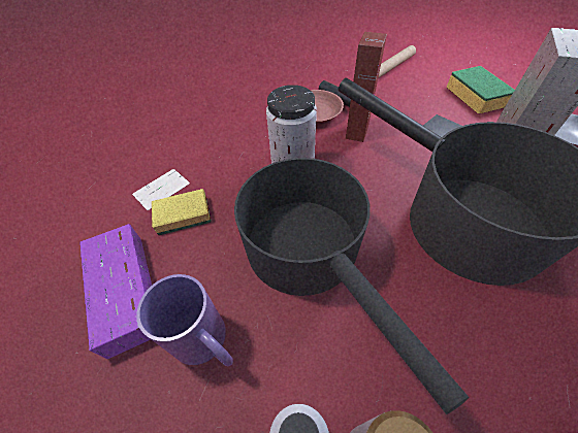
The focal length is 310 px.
Please report the distance between the lens and the mug at (179, 313). Round it.
~0.39 m
Please report the distance between the lens and the pot at (501, 192). Round it.
~0.51 m
Please report the distance between the lens and the box at (114, 290). Round it.
~0.39 m
